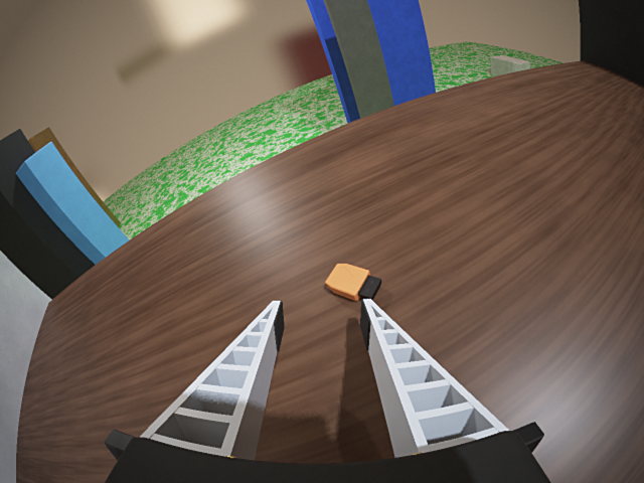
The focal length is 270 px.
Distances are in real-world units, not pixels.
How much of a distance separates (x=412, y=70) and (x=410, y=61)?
2.97 inches

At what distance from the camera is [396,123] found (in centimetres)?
29.9

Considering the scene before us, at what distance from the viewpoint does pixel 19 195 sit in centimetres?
49.7

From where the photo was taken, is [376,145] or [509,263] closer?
[509,263]

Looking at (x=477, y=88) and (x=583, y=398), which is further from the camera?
(x=477, y=88)

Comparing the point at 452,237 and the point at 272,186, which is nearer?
the point at 452,237

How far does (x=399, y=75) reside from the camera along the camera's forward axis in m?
1.689

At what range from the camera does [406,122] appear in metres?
0.294

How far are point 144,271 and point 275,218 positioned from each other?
166 millimetres

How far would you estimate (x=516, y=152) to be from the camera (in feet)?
0.657

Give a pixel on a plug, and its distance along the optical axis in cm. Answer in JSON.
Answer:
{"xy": [353, 282], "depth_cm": 15.8}

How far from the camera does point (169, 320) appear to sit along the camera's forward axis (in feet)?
0.634

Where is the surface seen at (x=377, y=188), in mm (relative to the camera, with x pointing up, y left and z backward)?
(45, -47, -223)

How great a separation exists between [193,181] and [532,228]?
2.689 m

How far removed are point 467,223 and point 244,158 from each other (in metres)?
2.404

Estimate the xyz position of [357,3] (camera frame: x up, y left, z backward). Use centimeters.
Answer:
(127.7, -19.2, -104.7)

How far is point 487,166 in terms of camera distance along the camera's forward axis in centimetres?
20.0

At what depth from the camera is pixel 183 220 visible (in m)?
0.299
